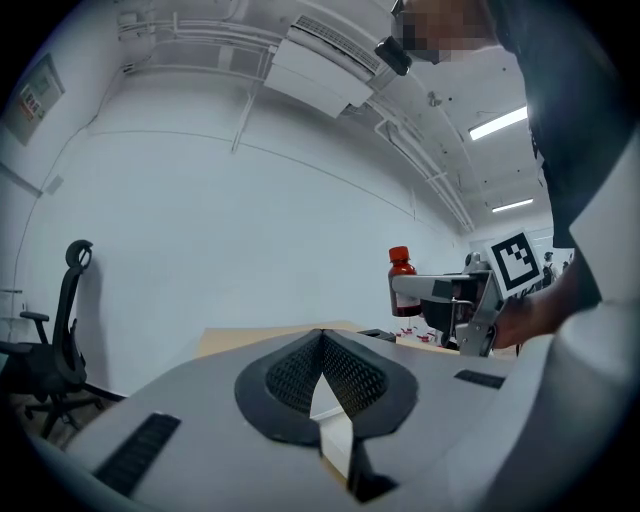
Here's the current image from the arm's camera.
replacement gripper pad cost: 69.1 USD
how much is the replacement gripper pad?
69.1 USD
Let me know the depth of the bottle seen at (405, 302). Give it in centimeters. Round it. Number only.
21
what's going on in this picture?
A wide-angle wrist view of a white-walled room where a person on the right uses a gripper device to hold a bottle, with an office chair on the left.
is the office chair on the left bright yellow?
No, it's black.
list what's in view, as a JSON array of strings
["office chair", "bottle", "handheld gripper", "black and white square marker", "person", "ceiling lights", "ceiling pipes", "white wall", "table"]
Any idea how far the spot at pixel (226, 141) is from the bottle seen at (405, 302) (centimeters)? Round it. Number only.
150
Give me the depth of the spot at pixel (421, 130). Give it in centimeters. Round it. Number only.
169
